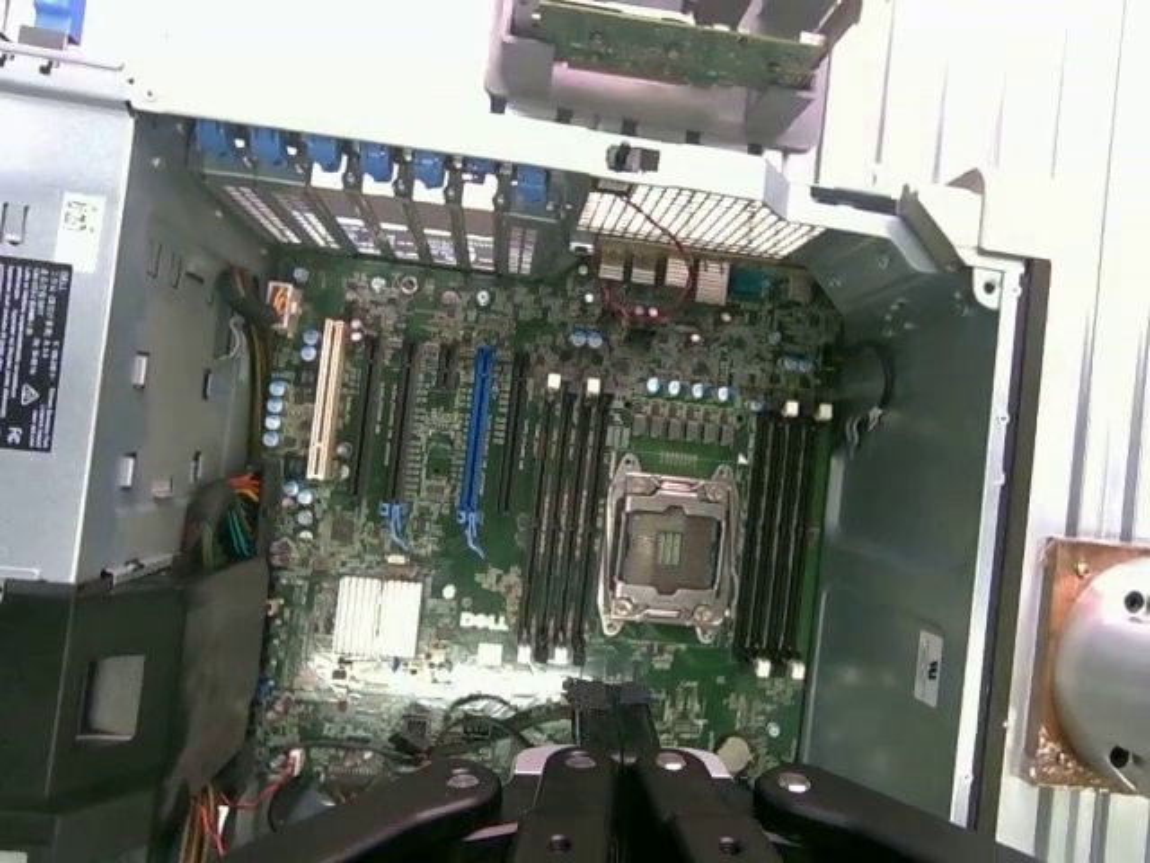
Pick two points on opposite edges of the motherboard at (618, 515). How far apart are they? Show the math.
True size ≈ 30.8 cm
Endpoints: (278, 509), (820, 520)
Apparent size = √((820 - 278)² + (520 - 509)²) = 542 px
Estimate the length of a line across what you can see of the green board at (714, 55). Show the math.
True size ≈ 15.2 cm
Endpoints: (531, 28), (814, 70)
Apparent size = √((814 - 531)² + (70 - 28)²) = 286 px
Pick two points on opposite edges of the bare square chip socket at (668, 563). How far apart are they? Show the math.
True size ≈ 8.3 cm
Endpoints: (664, 623), (675, 478)
Apparent size = √((675 - 664)² + (623 - 478)²) = 145 px
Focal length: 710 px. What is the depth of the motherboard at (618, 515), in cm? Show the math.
Depth = focal length × true size / apparent size = 710 × 30.8 / 542 = 40.3 cm
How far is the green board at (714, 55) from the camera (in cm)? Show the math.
Depth = focal length × true size / apparent size = 710 × 15.2 / 286 = 37.7 cm
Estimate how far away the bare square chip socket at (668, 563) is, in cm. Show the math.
Depth = focal length × true size / apparent size = 710 × 8.3 / 145 = 40.6 cm
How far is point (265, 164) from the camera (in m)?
0.280
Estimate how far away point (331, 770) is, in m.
0.385
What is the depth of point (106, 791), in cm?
24.9
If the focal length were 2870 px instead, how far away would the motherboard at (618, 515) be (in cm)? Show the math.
Depth = focal length × true size / apparent size = 2870 × 30.8 / 542 = 163.1 cm
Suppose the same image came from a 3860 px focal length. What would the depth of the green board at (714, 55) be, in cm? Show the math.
Depth = focal length × true size / apparent size = 3860 × 15.2 / 286 = 205.1 cm
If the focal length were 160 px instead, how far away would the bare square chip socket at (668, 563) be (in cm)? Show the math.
Depth = focal length × true size / apparent size = 160 × 8.3 / 145 = 9.2 cm
